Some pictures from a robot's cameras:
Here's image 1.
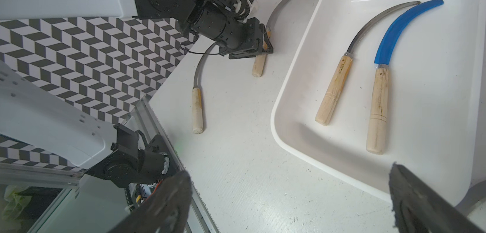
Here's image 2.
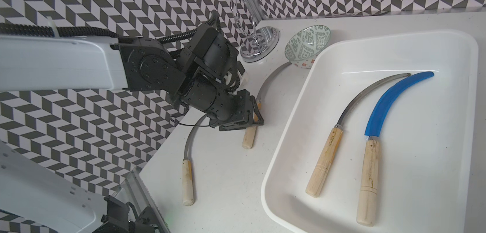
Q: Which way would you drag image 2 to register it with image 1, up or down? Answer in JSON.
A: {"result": "up"}
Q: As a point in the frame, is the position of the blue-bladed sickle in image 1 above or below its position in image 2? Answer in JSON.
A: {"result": "above"}
